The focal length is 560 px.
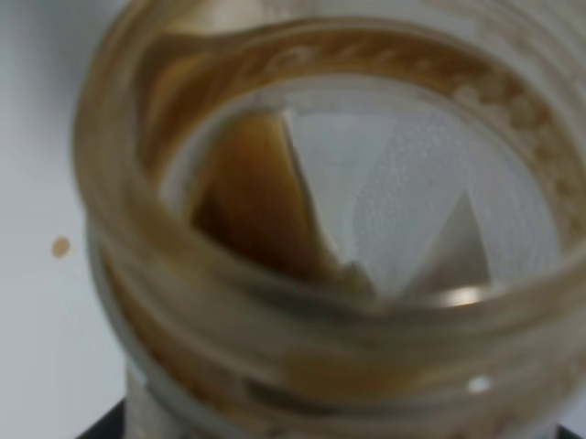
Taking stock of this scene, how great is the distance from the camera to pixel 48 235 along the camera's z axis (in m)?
0.21

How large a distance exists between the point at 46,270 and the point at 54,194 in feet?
0.10

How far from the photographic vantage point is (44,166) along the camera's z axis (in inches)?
7.80

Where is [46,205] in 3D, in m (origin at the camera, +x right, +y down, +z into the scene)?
(-0.089, -0.005, 0.202)

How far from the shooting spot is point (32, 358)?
0.700ft

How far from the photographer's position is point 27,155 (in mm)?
192

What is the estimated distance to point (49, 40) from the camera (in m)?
0.19

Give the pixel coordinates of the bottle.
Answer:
[302,312]

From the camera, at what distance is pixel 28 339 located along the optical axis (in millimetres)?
210

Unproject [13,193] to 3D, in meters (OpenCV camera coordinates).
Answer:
(-0.096, -0.009, 0.192)

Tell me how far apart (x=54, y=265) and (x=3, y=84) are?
0.07 meters

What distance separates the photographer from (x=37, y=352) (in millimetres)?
214

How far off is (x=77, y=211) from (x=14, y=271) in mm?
30

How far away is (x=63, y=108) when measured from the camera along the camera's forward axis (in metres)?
0.20

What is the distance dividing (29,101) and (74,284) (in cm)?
7.3
